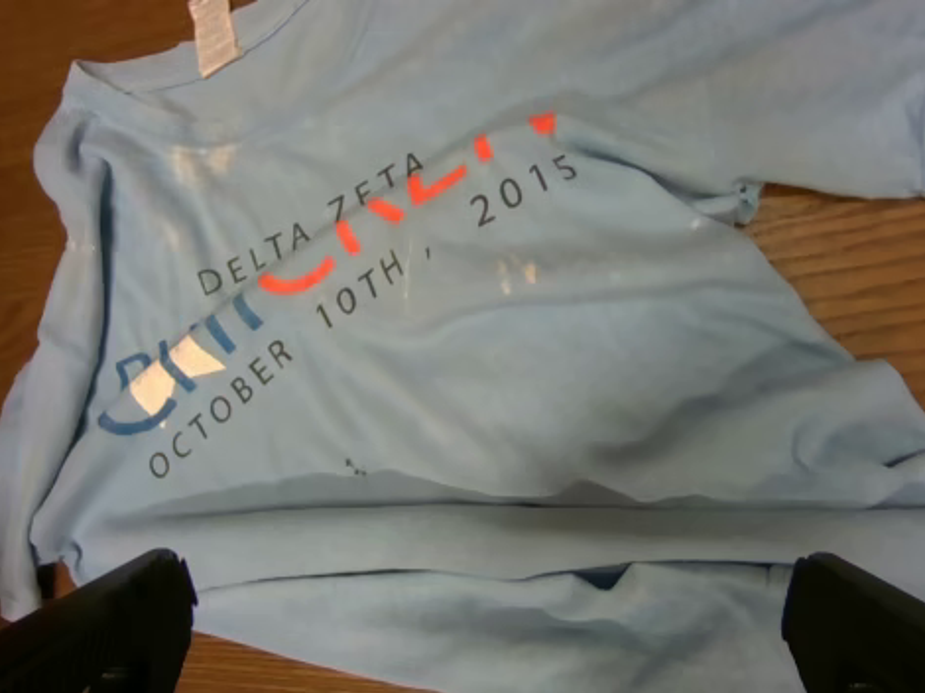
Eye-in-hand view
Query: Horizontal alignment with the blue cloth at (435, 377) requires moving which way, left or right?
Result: left
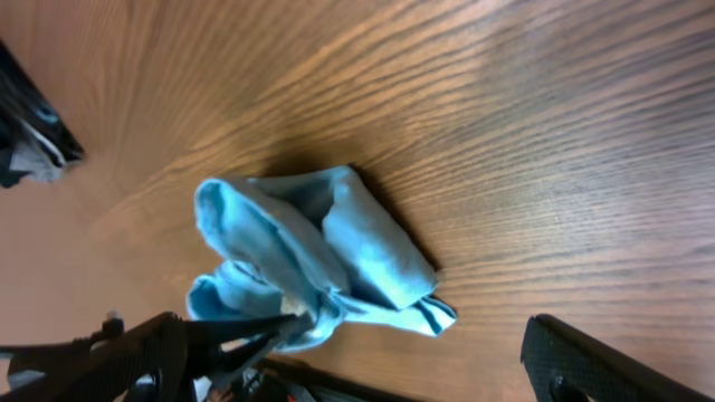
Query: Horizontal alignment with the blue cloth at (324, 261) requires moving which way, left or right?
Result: left
